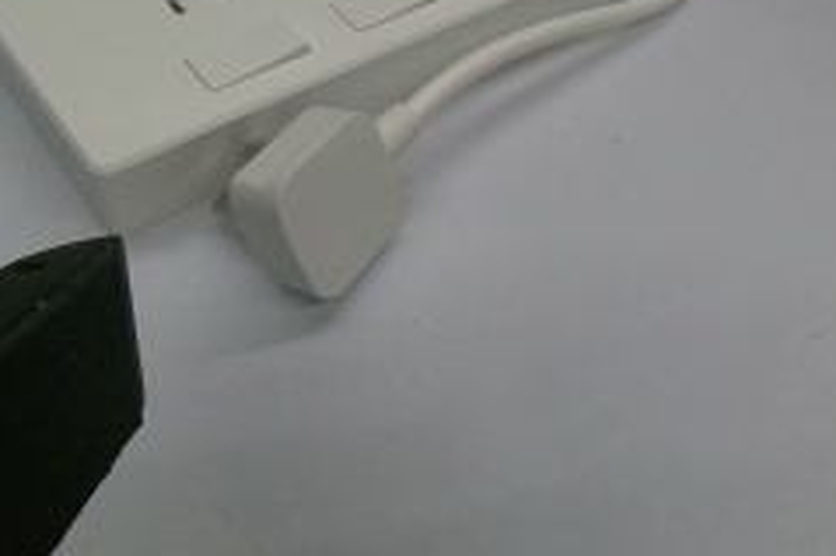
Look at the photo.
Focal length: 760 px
**Question:** Estimate how far the white plug @ (316,190) lies from the switch @ (271,43) in the physical scene. Tell me briefly.
**Answer:** The switch @ (271,43) and the white plug @ (316,190) sit about 5.3 cm from each other.

**Question:** Tell me how wide the white plug @ (316,190) is. Tell me briefly.
**Answer:** A gripper closing on the white plug @ (316,190) needs an opening of about 4.1 cm.

**Question:** How far into the scene is the switch @ (271,43), counting from the camera? Tell me briefly.
**Answer:** From the lens, the switch @ (271,43) is about 19.6 cm away.

